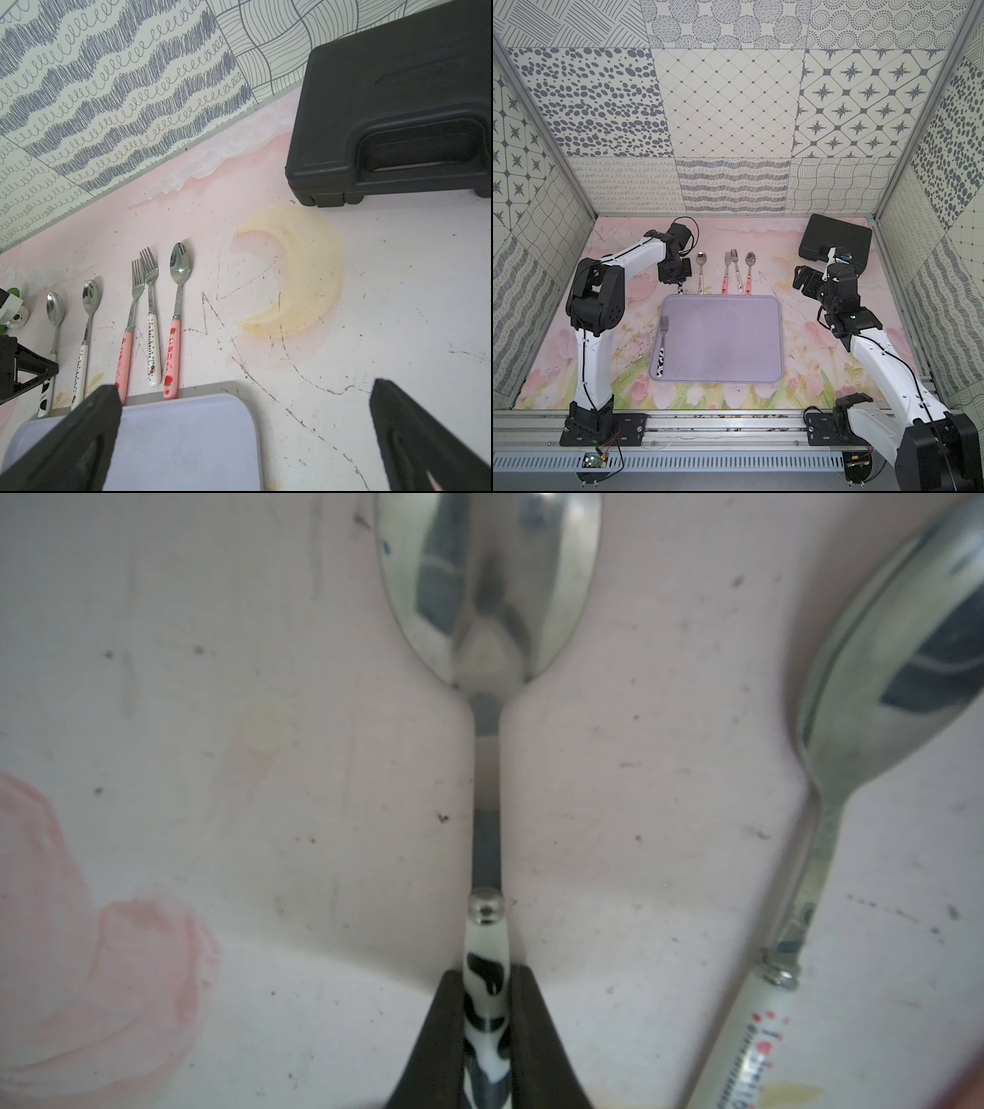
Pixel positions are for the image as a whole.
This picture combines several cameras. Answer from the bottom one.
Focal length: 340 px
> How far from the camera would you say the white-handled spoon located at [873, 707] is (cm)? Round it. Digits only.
7
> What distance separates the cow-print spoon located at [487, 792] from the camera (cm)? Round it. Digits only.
8
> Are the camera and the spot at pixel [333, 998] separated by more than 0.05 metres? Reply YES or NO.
YES
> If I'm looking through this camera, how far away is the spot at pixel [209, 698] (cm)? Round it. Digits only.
7
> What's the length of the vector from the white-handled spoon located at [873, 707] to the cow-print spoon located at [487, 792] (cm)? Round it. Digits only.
8
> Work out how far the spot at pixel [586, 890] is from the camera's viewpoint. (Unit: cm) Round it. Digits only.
9
